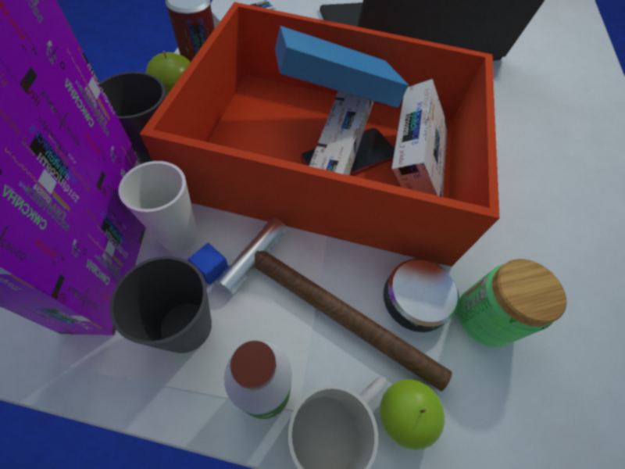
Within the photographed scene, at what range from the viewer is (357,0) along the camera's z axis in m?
0.801

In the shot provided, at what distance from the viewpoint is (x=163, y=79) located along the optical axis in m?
0.525

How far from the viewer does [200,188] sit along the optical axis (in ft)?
1.476

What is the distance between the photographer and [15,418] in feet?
3.230

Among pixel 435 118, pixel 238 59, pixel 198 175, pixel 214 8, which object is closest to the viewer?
pixel 198 175

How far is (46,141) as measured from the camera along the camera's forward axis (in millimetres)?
271

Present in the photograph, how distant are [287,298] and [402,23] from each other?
1.625 ft

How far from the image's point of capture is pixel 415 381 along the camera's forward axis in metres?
0.347

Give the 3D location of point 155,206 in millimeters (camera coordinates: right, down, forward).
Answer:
(-193, -34, 424)

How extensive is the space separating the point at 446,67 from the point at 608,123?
14.13 inches

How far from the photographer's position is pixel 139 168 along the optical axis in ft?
1.236

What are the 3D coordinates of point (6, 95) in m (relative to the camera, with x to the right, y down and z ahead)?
(-0.206, -0.093, 0.232)

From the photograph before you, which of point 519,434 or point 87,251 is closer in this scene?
point 87,251

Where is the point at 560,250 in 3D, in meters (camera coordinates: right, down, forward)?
(0.352, 0.023, 0.490)

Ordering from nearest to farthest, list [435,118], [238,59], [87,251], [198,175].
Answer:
1. [87,251]
2. [198,175]
3. [435,118]
4. [238,59]

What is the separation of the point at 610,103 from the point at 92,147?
0.875 meters

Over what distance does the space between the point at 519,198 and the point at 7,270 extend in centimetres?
61.2

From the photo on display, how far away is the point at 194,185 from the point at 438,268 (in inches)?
12.82

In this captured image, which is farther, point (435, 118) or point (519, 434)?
point (435, 118)

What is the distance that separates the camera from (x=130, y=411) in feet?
1.163

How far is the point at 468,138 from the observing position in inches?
19.43

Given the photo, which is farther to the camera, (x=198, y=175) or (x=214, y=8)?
(x=214, y=8)

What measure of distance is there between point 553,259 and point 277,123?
459 mm
